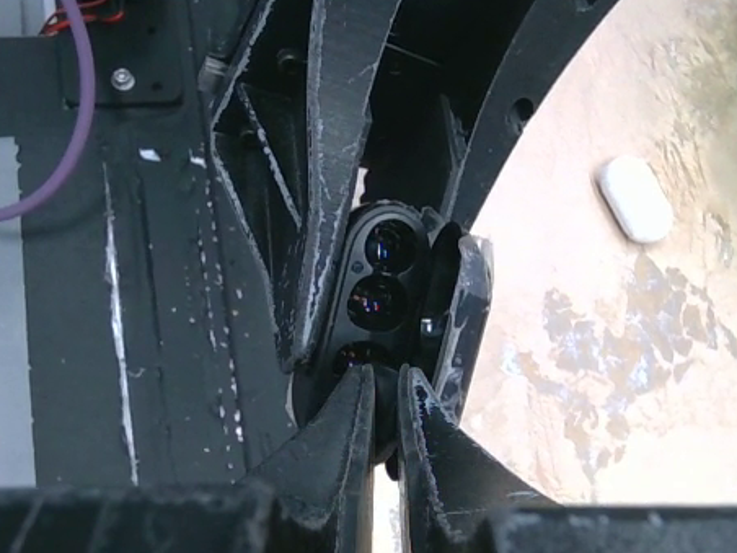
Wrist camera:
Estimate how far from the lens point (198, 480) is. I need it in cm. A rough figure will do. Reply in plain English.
Looks like 36cm.
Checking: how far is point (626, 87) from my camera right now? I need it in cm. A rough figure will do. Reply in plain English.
I'd say 51cm.
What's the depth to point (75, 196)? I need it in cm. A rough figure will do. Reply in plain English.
Estimated at 39cm.
